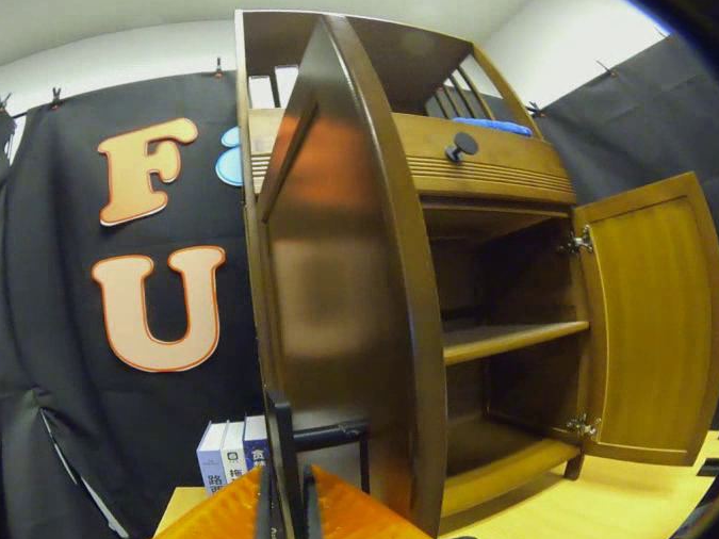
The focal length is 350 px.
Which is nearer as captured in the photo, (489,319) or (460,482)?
(460,482)

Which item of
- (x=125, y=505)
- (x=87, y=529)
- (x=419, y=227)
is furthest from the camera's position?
(x=125, y=505)

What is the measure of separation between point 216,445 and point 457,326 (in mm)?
600

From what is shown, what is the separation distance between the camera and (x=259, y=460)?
407mm

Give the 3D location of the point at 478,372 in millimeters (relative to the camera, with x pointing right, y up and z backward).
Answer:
(329, -295, -833)

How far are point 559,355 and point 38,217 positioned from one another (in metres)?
1.281

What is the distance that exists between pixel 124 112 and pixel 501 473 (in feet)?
4.491

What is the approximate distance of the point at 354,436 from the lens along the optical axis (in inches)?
5.11

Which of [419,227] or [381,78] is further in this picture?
[381,78]

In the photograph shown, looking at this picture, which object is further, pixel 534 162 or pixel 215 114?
pixel 215 114

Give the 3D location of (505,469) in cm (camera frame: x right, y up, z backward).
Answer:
(31.7, -42.3, -52.2)

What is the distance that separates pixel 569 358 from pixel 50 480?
117.1 cm

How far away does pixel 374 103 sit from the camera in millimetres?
129

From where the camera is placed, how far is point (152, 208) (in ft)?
2.245

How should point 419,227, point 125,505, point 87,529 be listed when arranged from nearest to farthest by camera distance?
point 419,227 < point 87,529 < point 125,505

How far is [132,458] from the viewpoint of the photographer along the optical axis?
1.997ft

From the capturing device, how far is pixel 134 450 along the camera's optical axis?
0.615 meters

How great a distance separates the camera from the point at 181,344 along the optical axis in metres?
0.673

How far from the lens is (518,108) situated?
0.612 metres

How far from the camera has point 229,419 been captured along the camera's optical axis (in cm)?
69.5

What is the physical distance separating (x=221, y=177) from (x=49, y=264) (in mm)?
509

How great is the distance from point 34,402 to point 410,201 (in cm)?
89.7

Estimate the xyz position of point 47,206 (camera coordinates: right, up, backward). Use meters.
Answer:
(-0.789, 0.222, -0.597)
